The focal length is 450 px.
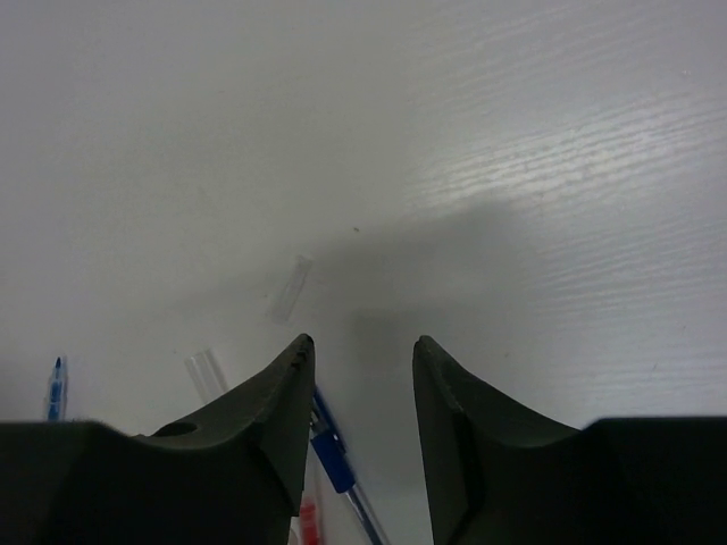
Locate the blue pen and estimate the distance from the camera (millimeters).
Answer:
(335, 454), 210 millimeters

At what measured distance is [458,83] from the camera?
0.181 metres

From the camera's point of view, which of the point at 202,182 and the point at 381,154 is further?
the point at 202,182

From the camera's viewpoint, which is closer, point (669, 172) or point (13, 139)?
point (669, 172)

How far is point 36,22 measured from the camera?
22.6cm

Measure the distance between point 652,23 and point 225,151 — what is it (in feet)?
0.596

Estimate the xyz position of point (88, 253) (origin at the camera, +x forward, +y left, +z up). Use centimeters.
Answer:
(23.6, 15.0, 1.2)

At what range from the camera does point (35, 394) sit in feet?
0.842

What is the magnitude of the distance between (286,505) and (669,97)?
18.7cm

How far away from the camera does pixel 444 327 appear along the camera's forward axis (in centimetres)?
19.5

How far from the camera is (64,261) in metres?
0.241

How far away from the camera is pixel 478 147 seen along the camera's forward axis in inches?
7.19

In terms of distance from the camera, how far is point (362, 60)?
18.9 centimetres

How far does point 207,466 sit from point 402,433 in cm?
16.7

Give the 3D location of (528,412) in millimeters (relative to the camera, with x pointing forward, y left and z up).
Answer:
(83, -30, -25)

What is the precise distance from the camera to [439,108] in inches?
7.26

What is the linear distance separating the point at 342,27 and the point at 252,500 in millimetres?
186

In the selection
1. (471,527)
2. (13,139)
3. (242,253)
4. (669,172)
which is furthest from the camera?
(13,139)
